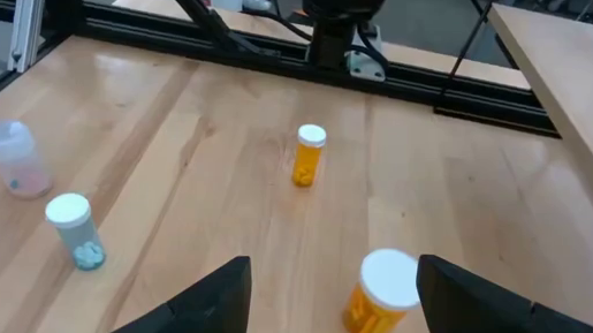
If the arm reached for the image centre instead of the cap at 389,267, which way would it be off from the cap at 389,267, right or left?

left

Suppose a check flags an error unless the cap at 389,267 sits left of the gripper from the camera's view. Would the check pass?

no

